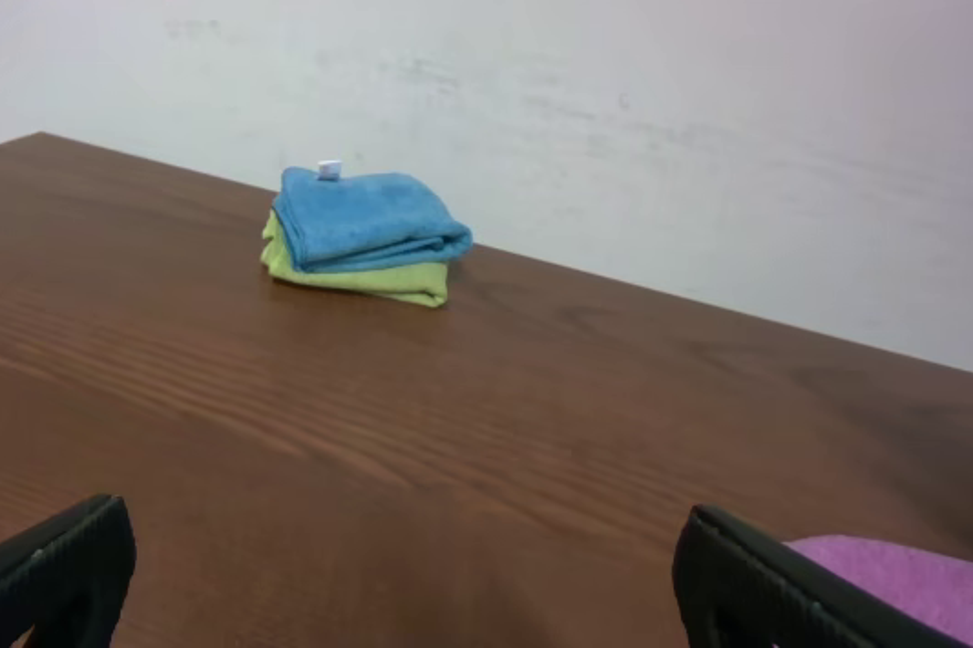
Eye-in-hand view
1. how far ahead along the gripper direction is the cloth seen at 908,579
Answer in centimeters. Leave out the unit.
16.1
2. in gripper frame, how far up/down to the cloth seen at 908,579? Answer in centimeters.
down 20.3
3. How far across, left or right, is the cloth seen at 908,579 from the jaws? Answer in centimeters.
right 28.3
